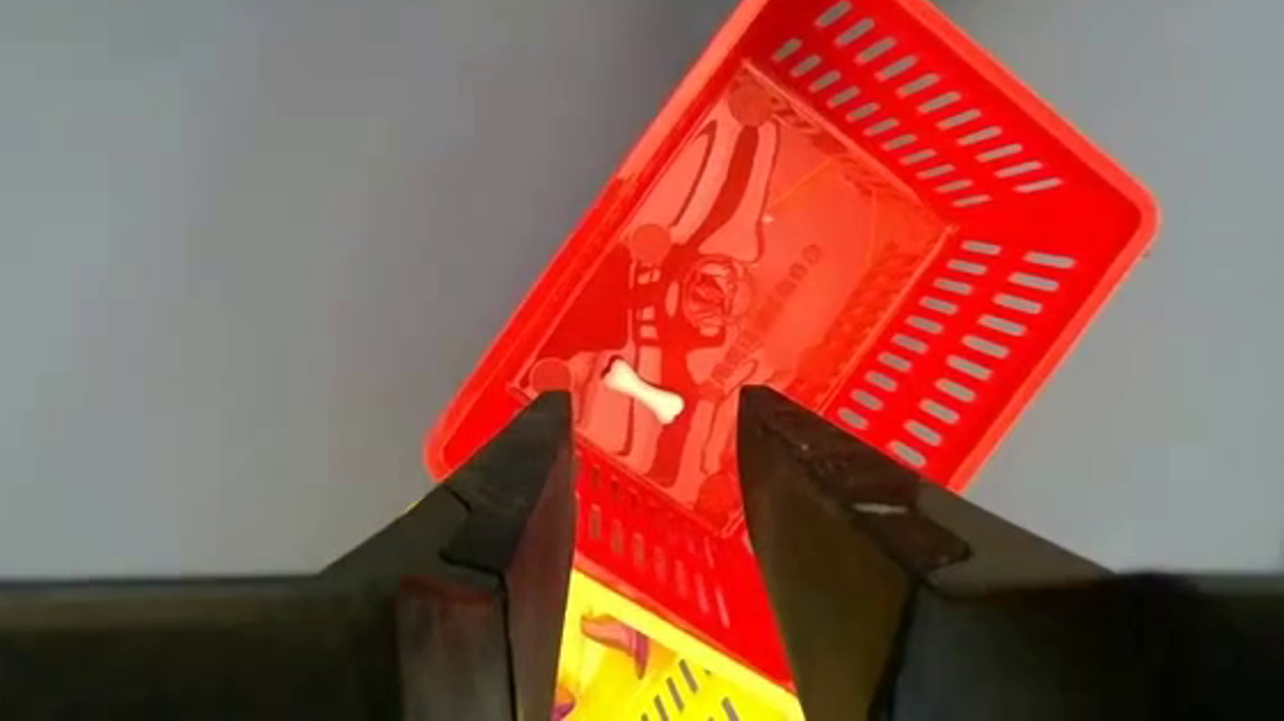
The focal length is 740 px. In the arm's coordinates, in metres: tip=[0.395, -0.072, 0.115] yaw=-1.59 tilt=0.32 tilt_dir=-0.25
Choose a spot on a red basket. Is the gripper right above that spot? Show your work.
Red basket: at (928, 262)
Where the gripper would land: (586, 352)
Offset right in the picture ≈ 0.107 m
Offset up in the picture ≈ 0.027 m
Picture right, in the arm's axes = (cos(yaw), sin(yaw)) = (cos(-1.59), sin(-1.59)) = (-0.019, -1.000)
Picture up, in the arm's axes = (-sin(yaw), cos(yaw)) = (1.000, -0.019)
Move = offset right · picture right + offset up · picture up = 0.107 · (-0.019, -1.000) + 0.027 · (1.000, -0.019) = (0.025, -0.108) m
Target = tip + move = (0.395, -0.072) + (0.025, -0.108) = (0.420, -0.180) m
Length of the move = √(0.025² + (-0.108)²) = 0.111 m
Lined up (within 0.02 m)? 0.111 ≥ 0.02, so no
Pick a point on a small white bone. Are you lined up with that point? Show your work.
Small white bone: at (639, 394)
Where the gripper would land: (586, 352)
Offset right in the picture ≈ 0.016 m
Offset up in the picture ≈ -0.013 m
Picture right, in the arm's axes = (cos(yaw), sin(yaw)) = (cos(-1.59), sin(-1.59)) = (-0.019, -1.000)
Picture up, in the arm's axes = (-sin(yaw), cos(yaw)) = (1.000, -0.019)
Move = offset right · picture right + offset up · picture up = 0.016 · (-0.019, -1.000) + (-0.013) · (1.000, -0.019) = (-0.013, -0.016) m
Target = tip + move = (0.395, -0.072) + (-0.013, -0.016) = (0.382, -0.088) m
Length of the move = √((-0.013)² + (-0.016)²) = 0.021 m
Lined up (within 0.02 m)? 0.021 ≥ 0.02, so no
